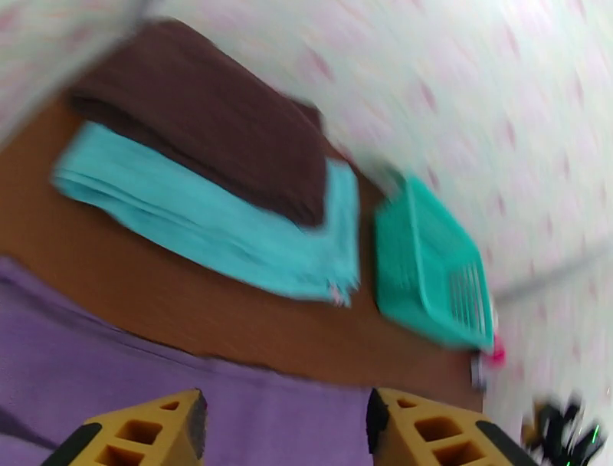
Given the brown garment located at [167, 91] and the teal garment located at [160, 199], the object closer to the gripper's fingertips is the teal garment.
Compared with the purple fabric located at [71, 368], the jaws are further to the right in the image.
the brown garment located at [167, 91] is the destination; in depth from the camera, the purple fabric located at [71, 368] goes farther
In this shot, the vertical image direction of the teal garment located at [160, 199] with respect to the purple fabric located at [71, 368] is up.
